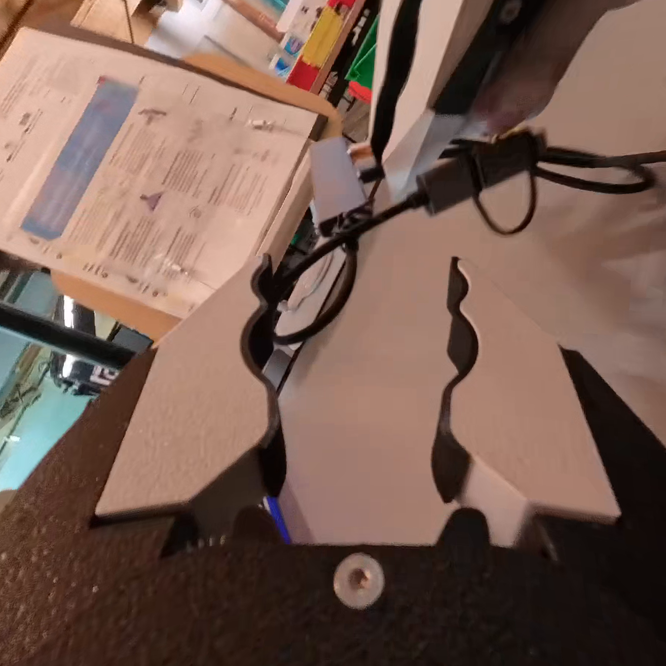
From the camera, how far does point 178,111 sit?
489mm

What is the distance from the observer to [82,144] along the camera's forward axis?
0.494 m

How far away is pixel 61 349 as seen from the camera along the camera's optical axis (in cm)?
80.0

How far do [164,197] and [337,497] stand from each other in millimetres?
378

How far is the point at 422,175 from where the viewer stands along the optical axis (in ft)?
0.457

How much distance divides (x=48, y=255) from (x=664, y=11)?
588 millimetres

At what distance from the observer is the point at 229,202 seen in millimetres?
467

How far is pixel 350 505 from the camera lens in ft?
0.976

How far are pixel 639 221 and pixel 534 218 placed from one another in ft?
0.230

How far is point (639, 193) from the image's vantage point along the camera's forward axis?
7.27 inches

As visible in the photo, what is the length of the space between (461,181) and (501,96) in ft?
0.102

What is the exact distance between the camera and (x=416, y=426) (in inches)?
10.55

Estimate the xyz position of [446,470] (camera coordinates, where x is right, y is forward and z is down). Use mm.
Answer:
(22, 78, 26)

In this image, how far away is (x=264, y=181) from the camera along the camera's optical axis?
46.2 cm

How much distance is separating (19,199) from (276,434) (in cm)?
57.5

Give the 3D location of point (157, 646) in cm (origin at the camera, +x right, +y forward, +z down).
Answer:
(-1.9, 4.9, 3.4)

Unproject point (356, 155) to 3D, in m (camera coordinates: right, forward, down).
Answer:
(0.013, 0.199, -0.090)
